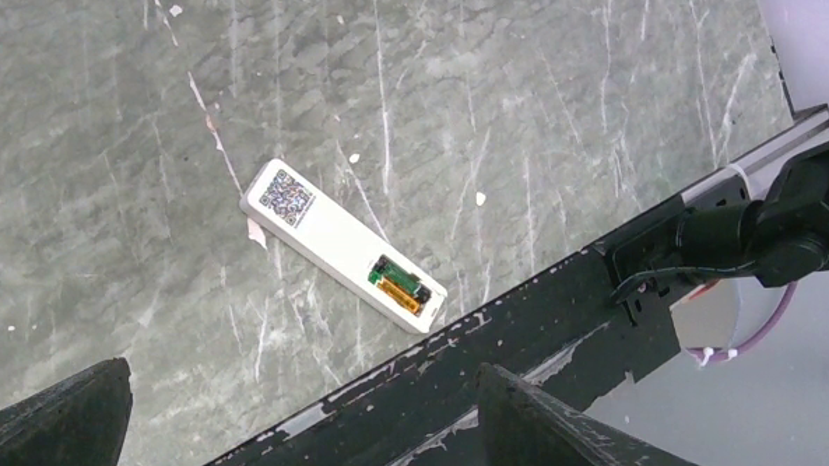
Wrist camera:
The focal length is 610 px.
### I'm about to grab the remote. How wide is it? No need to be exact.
37 mm

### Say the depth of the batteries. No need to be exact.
395 mm

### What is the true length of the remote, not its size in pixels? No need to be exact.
148 mm

